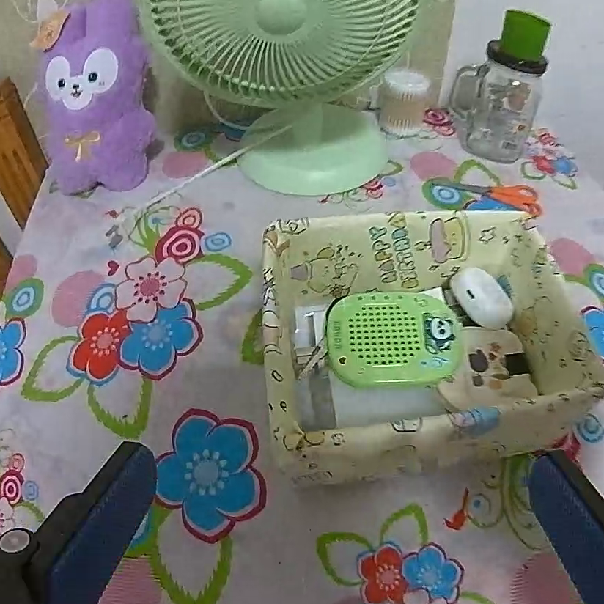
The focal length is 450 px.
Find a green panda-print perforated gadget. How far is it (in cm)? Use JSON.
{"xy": [385, 339], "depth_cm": 30.0}
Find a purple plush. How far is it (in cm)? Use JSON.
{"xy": [91, 71], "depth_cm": 36.7}
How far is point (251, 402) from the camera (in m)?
0.328
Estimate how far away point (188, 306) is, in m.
0.375
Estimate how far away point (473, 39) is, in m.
0.509
